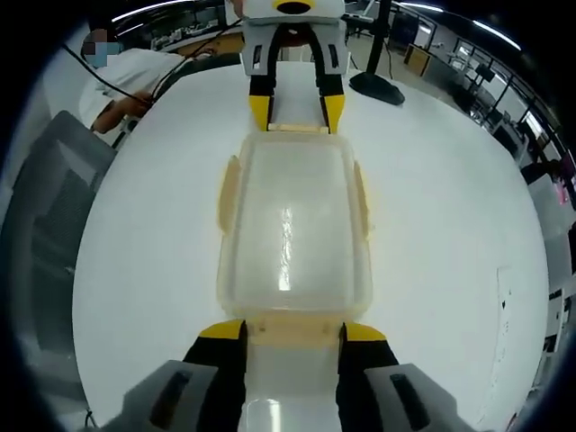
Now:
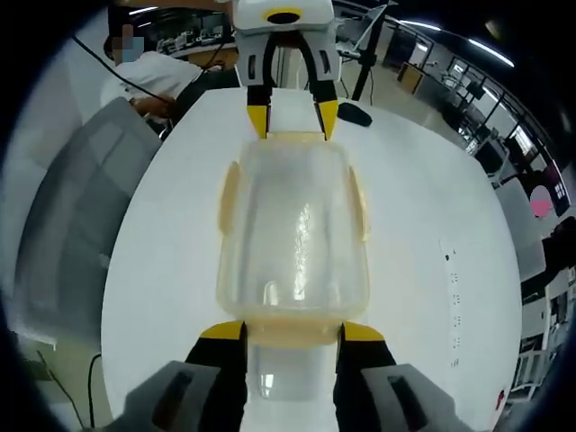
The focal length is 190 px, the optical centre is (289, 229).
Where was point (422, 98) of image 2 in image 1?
[431, 80]
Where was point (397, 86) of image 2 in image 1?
[404, 69]
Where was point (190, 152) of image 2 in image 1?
[137, 166]
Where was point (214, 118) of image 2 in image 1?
[178, 109]
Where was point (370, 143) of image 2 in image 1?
[410, 130]
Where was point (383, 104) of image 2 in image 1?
hidden
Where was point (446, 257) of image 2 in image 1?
[502, 303]
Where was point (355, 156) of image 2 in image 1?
[396, 151]
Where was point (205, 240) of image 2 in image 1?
[151, 328]
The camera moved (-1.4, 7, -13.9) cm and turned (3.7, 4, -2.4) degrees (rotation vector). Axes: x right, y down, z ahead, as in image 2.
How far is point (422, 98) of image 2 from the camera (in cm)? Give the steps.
Match in image 1: (431, 80)
Lens distortion: too large to triangulate
Depth by eye: about 278.7 cm
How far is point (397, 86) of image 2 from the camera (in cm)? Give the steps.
Match in image 1: (404, 69)
Lens distortion: too large to triangulate
Depth by eye: about 294.7 cm
